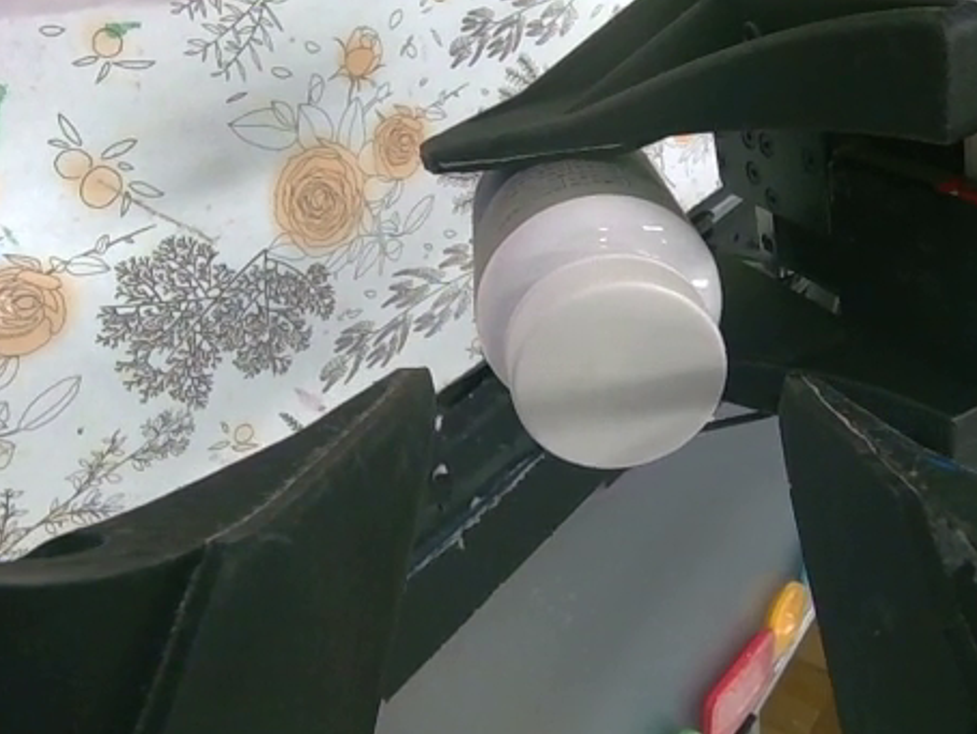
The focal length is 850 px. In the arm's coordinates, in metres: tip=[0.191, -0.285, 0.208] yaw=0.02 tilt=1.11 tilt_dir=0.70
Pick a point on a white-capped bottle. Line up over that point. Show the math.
White-capped bottle: at (599, 287)
Going straight down, the gripper lands at: (605, 391)
Gap right in the picture ≈ -0.003 m
Gap up in the picture ≈ 0.020 m
Picture right, in the arm's axes = (cos(yaw), sin(yaw)) = (cos(0.02), sin(0.02)) = (1.000, 0.020)
Picture up, in the arm's axes = (-sin(yaw), cos(yaw)) = (-0.020, 1.000)
Move = gap right × picture right + gap up × picture up = -0.003 × (1.000, 0.020) + 0.020 × (-0.020, 1.000) = (-0.003, 0.020) m
New position = tip + move = (0.191, -0.285) + (-0.003, 0.020) = (0.188, -0.265) m
Length of the move = √((-0.003)² + 0.020²) = 0.02022 m
Already lined up (within 0.02 m)? 0.02022 ≥ 0.02, so no
